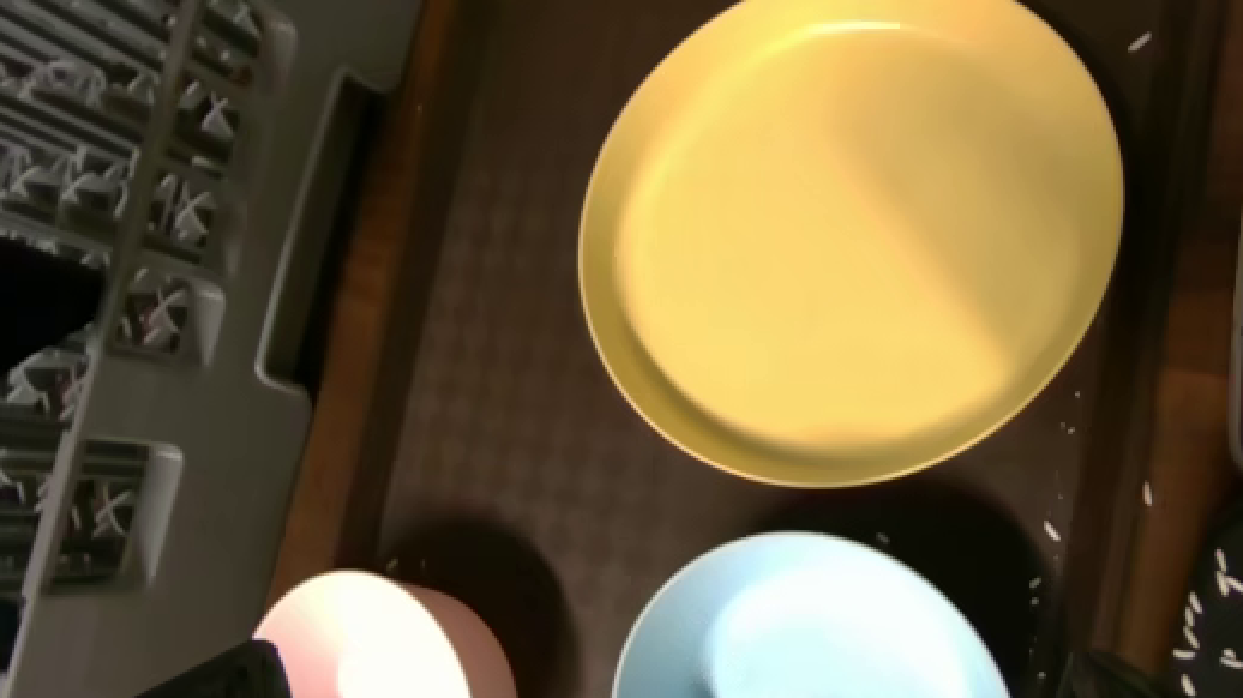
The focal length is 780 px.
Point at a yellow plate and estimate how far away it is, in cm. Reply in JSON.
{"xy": [848, 236], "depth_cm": 28.1}
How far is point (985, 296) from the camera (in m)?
0.259
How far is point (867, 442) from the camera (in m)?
0.269
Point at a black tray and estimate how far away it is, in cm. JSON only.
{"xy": [550, 514], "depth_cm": 31.8}
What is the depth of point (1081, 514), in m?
0.244
